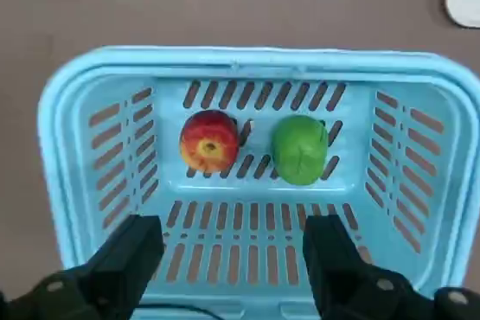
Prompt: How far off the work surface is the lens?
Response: approx. 395 mm

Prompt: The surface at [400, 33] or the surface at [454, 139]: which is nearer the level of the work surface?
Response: the surface at [400, 33]

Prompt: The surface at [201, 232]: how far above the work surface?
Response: approx. 75 mm

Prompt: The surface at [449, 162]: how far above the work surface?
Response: approx. 157 mm

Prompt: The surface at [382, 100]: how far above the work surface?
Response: approx. 37 mm

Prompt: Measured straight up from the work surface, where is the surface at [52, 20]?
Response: approx. 0 mm

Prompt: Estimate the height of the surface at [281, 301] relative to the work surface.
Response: approx. 160 mm

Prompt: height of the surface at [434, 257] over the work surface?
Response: approx. 160 mm

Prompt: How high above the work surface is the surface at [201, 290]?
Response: approx. 150 mm

